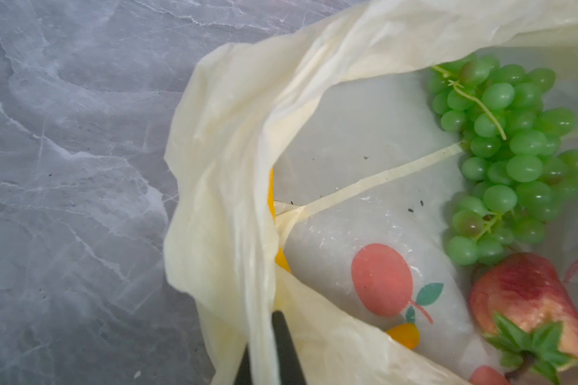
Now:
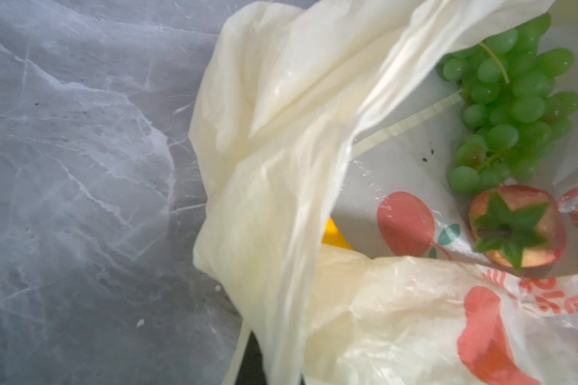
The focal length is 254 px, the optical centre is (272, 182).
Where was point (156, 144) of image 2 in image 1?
[152, 201]
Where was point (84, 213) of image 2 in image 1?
[88, 272]
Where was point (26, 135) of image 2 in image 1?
[41, 204]
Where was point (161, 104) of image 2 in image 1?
[156, 164]
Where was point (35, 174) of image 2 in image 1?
[48, 239]
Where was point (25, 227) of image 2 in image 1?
[38, 289]
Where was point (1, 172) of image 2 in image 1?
[19, 239]
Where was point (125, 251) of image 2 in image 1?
[124, 306]
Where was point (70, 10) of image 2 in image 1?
[79, 87]
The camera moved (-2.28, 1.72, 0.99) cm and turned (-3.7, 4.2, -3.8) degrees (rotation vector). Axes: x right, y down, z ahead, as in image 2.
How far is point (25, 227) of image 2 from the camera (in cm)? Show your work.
In image 1: (38, 289)
Lens distortion: small, but non-square pixels can throw off triangulation
Depth by eye: about 12.6 cm
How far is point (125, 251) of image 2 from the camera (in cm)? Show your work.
In image 1: (124, 306)
Lens distortion: small, but non-square pixels can throw off triangulation
Depth by eye: about 13.3 cm
